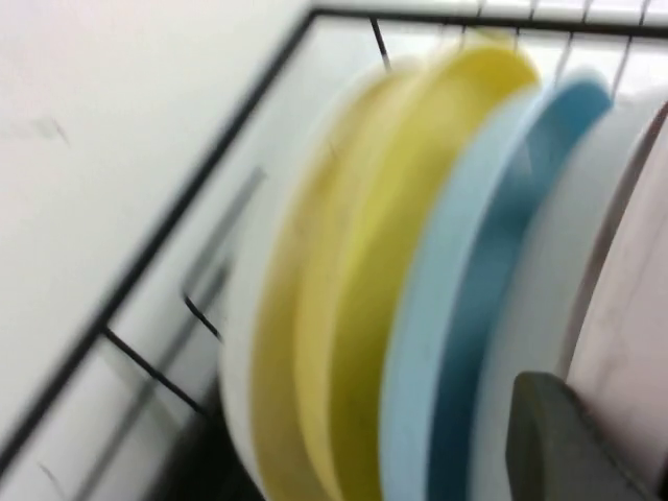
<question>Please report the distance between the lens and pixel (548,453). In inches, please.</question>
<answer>Around 3.4 in.</answer>
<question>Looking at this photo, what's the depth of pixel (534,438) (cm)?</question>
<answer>Around 9.8 cm.</answer>
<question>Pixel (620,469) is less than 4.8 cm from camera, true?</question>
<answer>No.</answer>
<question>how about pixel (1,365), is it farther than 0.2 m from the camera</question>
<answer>Yes.</answer>
